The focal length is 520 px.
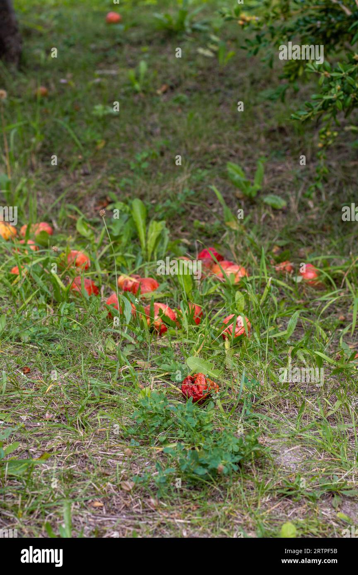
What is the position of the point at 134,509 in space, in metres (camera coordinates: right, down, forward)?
(-0.15, 0.75, 1.77)

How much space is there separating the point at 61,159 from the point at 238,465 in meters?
3.08

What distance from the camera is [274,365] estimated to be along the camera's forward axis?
2449 mm

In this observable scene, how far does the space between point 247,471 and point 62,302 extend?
140 cm

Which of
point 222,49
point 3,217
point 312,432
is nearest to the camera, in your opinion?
point 312,432

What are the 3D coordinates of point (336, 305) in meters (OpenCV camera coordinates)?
(0.95, 0.11, 3.13)

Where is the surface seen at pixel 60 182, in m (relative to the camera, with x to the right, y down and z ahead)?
(-0.93, -0.83, 4.09)

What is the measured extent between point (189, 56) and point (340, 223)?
2.48 m

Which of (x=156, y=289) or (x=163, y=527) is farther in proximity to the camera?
(x=156, y=289)

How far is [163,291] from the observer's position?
303cm

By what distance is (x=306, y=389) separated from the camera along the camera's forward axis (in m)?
2.38

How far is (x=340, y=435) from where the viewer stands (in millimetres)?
2098

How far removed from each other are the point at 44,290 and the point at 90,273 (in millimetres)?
293

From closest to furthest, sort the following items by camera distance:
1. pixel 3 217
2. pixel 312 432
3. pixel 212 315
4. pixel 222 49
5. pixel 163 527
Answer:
pixel 163 527, pixel 312 432, pixel 212 315, pixel 3 217, pixel 222 49

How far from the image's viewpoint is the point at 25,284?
9.80ft

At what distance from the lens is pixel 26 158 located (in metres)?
4.12

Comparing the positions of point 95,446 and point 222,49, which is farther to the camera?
point 222,49

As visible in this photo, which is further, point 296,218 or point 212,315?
point 296,218

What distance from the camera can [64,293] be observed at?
2.82m

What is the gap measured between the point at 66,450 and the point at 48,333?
0.75 meters

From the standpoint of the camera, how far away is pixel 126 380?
2.31 m

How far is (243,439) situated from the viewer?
2.04 meters

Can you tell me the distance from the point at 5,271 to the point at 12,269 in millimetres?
46
